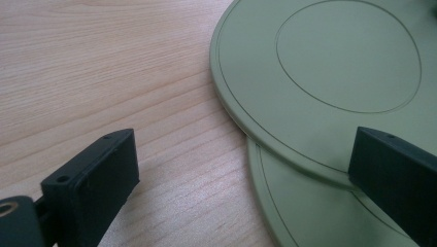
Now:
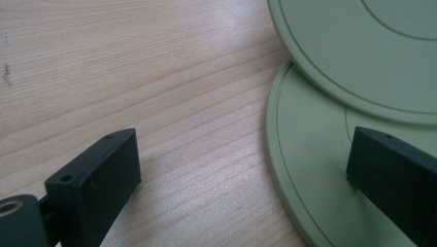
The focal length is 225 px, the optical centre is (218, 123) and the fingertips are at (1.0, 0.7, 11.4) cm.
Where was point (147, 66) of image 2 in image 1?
[132, 80]
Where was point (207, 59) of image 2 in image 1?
[192, 73]
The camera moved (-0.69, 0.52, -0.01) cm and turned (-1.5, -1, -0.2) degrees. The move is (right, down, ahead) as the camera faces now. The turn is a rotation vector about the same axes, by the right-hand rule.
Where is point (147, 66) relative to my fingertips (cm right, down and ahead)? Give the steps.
In image 1: (132, 80)
Lens distortion: small
Corrected for the turn = (132, 80) rotated by (1.5, 1, 0.2) degrees = (136, 74)
Parallax in x = 136 - 147 = -11 px
Pixels from centre = 136 - 218 = -82 px
Depth = (focal length * move right - pixels from centre * move ahead) / parallax = (225 * (-0.69) - (-82) * (-0.01)) / (-11) = (-155.25 - 0.82) / (-11) = -156.07 / (-11) = 14.2 cm
Right of the camera = (x - centre x) * depth / focal length = (147 - 218) * 14.2 / 225 = -4.5 cm
Down from the camera = (y - centre y) * depth / focal length = (66 - 123) * 14.2 / 225 = -3.6 cm
Offset = (right, down, depth) - fingertips = (-4.5, -3.6, 14.2) - (1.0, 0.7, 11.4) = (-5.5, -4.3, 2.8) cm
Between the fingers? no
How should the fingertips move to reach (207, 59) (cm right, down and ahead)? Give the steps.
In image 1: (192, 73)
Lens distortion: small
Corrected for the turn = (192, 73) rotated by (1.5, 1, 0.2) degrees = (196, 67)
Parallax in x = 196 - 207 = -11 px
Pixels from centre = 196 - 218 = -22 px
Depth = (focal length * move right - pixels from centre * move ahead) / parallax = (225 * (-0.69) - (-22) * (-0.01)) / (-11) = (-155.25 - 0.22) / (-11) = -155.47 / (-11) = 14.1 cm
Right of the camera = (x - centre x) * depth / focal length = (207 - 218) * 14.1 / 225 = -0.7 cm
Down from the camera = (y - centre y) * depth / focal length = (59 - 123) * 14.1 / 225 = -4.0 cm
Offset = (right, down, depth) - fingertips = (-0.7, -4.0, 14.1) - (1.0, 0.7, 11.4) = (-1.7, -4.7, 2.7) cm
Between the fingers? no
